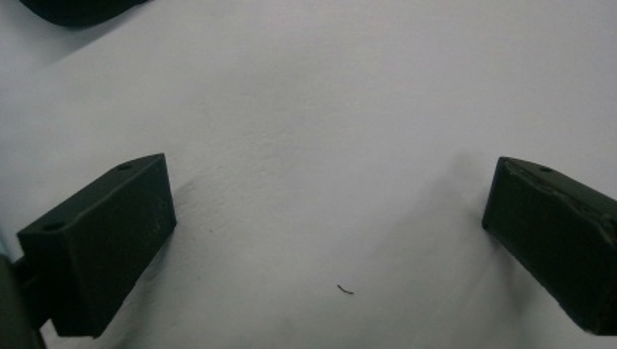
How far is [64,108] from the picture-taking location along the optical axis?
0.110 m

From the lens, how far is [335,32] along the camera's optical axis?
127 mm

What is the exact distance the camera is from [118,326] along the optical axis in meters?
0.083

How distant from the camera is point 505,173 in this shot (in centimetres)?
7.6

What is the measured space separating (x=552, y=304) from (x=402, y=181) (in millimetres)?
54

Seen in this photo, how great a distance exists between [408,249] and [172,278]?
68 millimetres

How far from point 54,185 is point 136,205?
5.1 cm

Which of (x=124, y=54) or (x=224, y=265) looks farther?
(x=124, y=54)

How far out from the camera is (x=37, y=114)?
0.356 ft

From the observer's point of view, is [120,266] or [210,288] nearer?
[120,266]

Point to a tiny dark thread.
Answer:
[345,288]

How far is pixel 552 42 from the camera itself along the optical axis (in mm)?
130

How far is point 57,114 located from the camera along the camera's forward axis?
0.357 ft

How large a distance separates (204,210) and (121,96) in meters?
0.054

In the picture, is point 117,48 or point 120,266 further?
point 117,48

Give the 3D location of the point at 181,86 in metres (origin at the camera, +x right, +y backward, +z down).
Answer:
(-0.046, -0.114, -0.032)

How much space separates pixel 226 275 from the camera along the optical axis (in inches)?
3.51

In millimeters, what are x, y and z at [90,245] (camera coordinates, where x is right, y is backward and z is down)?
(-39, -56, 13)
